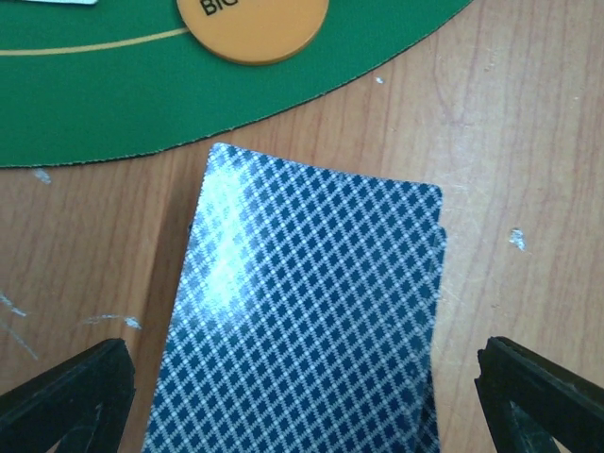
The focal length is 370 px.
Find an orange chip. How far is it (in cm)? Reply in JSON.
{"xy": [248, 32], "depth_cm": 11.6}
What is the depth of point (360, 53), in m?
0.12
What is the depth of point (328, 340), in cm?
8.7
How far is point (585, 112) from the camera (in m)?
0.13
